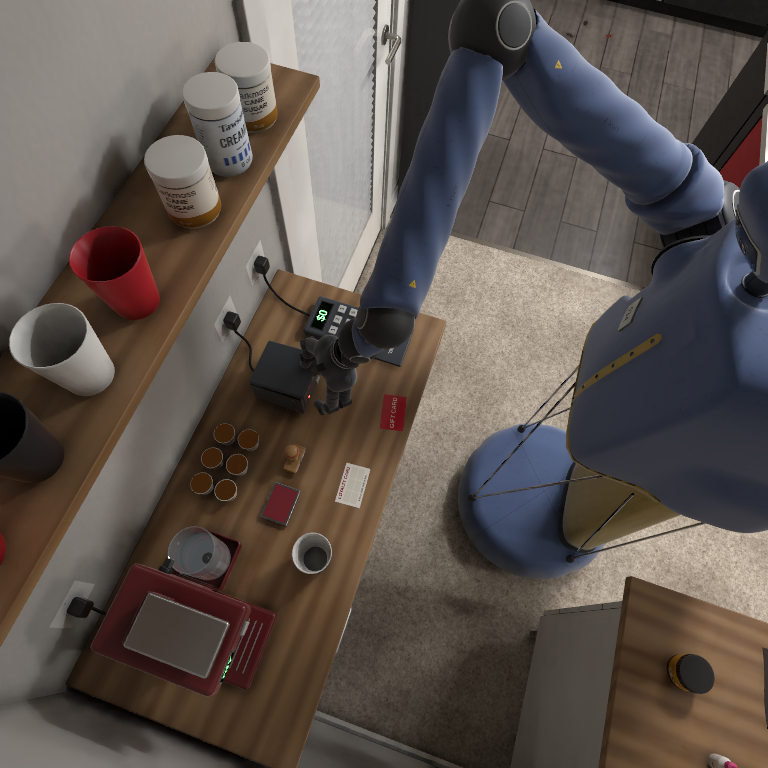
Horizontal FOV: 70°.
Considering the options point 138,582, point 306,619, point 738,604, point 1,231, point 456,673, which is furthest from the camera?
point 738,604

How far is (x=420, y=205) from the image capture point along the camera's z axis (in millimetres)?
780

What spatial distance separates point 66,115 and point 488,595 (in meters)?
1.856

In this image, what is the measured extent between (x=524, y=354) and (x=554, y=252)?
0.582m

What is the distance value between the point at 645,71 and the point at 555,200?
117.4 cm

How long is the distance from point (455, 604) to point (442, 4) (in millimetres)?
2026

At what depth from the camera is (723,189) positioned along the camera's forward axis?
949 millimetres

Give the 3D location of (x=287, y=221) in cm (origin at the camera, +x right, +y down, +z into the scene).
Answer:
(-23.6, -39.7, 134.8)

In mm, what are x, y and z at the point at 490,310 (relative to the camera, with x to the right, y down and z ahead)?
(474, -327, 2457)

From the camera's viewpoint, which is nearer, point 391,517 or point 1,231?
point 1,231

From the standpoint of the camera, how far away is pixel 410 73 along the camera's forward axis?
2.058 m

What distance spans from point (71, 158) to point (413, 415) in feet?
2.727

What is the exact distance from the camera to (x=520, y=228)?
2.657 meters

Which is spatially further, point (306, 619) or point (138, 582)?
point (306, 619)

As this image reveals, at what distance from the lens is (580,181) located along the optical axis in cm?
279.6

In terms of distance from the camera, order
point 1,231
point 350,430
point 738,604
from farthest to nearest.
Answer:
1. point 738,604
2. point 350,430
3. point 1,231

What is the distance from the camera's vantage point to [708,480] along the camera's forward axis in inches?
38.09

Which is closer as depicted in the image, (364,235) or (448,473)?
(448,473)

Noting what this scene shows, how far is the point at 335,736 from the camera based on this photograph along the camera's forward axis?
1.564 meters

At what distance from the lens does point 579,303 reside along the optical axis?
2490 millimetres

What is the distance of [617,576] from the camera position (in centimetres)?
200.8

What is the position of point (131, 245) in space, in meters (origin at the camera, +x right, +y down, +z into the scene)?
(-0.286, -0.157, 0.626)

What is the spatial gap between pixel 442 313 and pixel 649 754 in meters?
1.725
